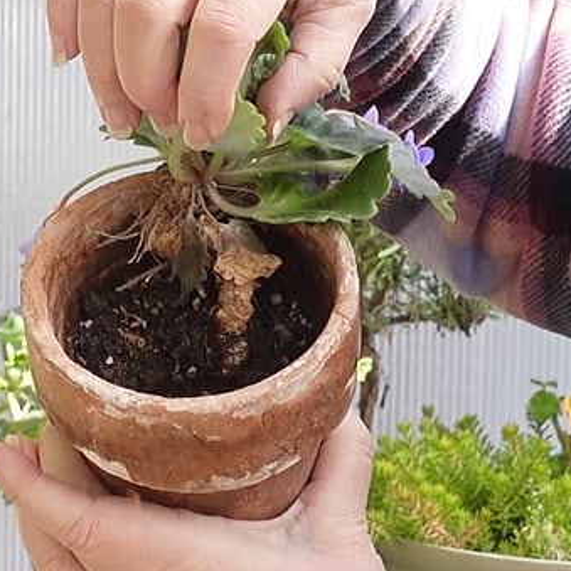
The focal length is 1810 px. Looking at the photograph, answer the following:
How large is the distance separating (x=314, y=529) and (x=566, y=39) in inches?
10.2

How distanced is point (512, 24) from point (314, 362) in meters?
0.23

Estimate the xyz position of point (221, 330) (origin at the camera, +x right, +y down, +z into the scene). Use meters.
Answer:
(-0.02, 0.02, 0.66)

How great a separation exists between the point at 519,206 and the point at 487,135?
3cm

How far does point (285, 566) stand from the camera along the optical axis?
2.07ft

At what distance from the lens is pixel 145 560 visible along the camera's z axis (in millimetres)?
611

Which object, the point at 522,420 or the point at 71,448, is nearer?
the point at 71,448

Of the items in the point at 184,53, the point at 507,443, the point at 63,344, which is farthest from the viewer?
the point at 507,443

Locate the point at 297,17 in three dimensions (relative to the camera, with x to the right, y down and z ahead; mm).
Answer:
(4, -91, 613)

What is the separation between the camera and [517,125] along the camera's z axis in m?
0.77

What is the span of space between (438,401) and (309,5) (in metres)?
0.95

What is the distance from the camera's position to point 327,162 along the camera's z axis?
0.63 metres

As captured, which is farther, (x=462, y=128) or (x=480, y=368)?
(x=480, y=368)

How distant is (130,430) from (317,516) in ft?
0.29

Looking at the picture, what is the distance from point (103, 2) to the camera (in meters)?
0.55

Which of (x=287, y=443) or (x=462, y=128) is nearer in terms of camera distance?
(x=287, y=443)

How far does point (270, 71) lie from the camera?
605 mm

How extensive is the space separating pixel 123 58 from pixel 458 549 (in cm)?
73

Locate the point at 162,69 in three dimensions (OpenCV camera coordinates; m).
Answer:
(-0.04, -0.07, 0.55)

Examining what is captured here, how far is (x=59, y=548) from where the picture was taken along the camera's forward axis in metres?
0.65

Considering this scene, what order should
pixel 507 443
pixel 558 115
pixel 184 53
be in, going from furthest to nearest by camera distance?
pixel 507 443, pixel 558 115, pixel 184 53

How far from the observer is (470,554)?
120cm

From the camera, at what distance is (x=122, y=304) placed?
26.7 inches
